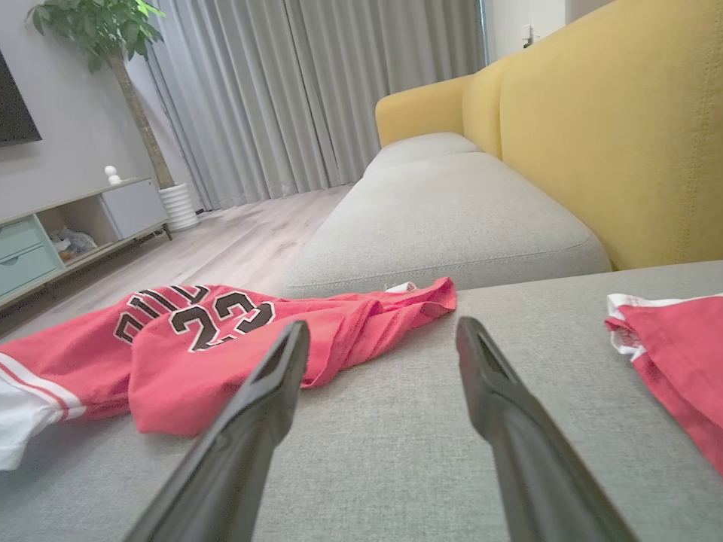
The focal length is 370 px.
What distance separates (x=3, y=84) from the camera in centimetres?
218.7

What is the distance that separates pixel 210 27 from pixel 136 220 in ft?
6.339

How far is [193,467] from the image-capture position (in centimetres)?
6.2

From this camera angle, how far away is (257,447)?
0.071 meters

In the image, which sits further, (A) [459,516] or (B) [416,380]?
(B) [416,380]

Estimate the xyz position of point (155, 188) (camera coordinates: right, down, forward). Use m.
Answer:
(-1.550, -0.617, 2.895)

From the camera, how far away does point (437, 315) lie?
33.8cm

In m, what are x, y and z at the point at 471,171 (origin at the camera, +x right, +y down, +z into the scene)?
(0.311, -0.282, 1.062)

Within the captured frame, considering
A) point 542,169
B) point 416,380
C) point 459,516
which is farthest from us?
point 542,169

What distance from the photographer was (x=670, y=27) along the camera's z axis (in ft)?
1.428

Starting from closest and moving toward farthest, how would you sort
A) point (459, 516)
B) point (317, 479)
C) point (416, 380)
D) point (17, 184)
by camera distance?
point (459, 516) → point (317, 479) → point (416, 380) → point (17, 184)

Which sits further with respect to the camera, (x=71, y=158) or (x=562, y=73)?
(x=71, y=158)

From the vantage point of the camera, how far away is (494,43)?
8.932 feet

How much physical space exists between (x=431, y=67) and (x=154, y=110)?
2526 millimetres

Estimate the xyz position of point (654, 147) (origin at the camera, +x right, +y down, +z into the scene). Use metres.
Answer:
(0.387, -0.163, 0.476)

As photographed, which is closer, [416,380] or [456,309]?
[416,380]

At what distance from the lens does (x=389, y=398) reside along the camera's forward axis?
0.813 feet

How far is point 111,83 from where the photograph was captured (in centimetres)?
311.0

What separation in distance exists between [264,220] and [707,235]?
9.029ft

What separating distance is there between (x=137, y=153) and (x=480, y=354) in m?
3.827

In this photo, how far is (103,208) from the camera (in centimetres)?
244.7

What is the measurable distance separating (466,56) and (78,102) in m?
3.014

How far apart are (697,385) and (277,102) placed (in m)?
3.857
